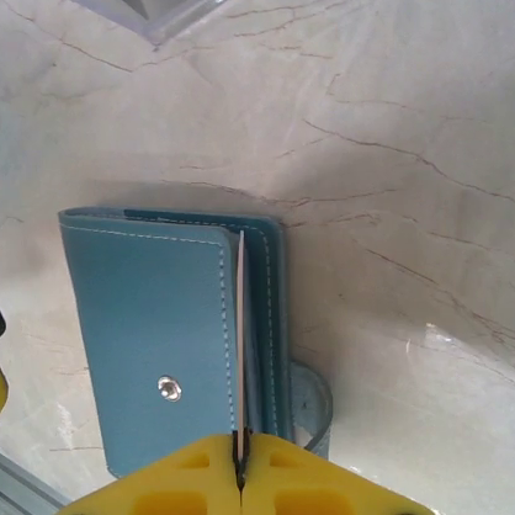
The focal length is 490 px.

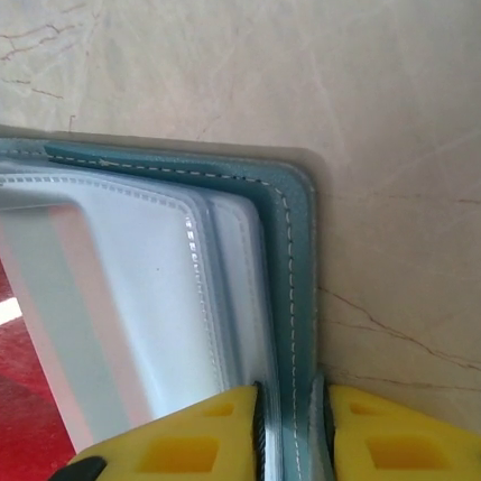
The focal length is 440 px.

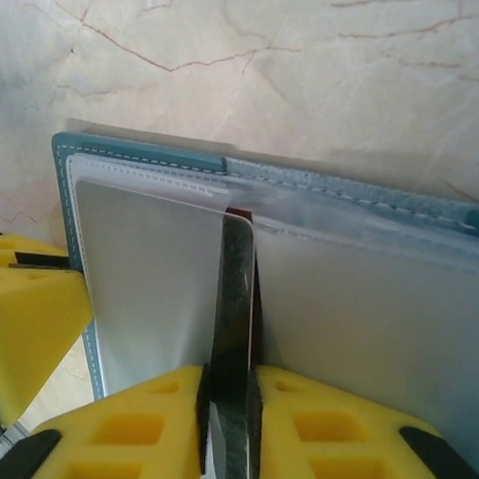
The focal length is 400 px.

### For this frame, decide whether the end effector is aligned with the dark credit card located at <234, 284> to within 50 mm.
yes

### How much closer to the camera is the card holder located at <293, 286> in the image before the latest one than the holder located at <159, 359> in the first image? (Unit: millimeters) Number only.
66

